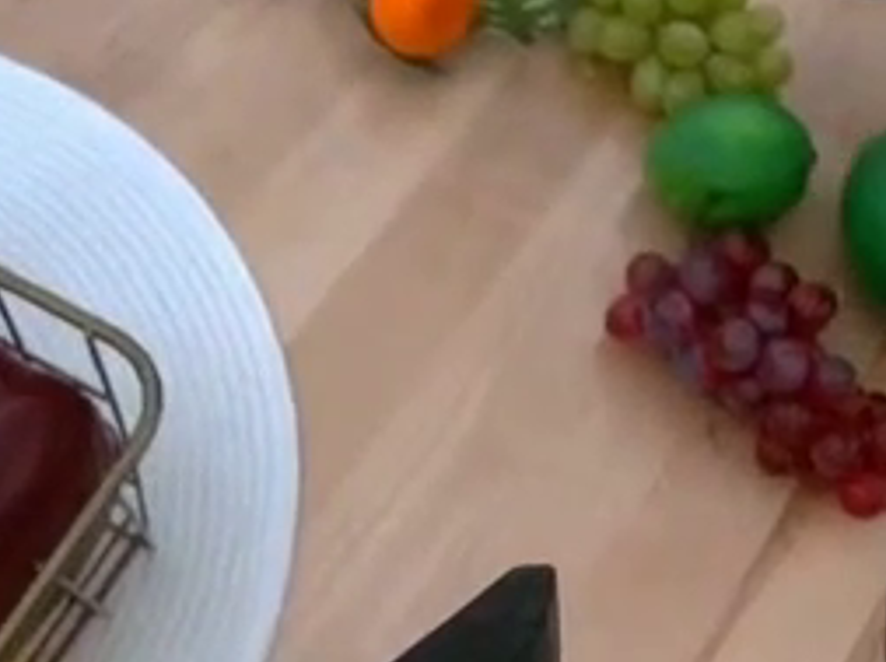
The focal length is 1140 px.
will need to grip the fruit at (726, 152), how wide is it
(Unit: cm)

6.2 centimetres

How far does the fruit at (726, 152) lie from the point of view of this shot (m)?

0.425 metres

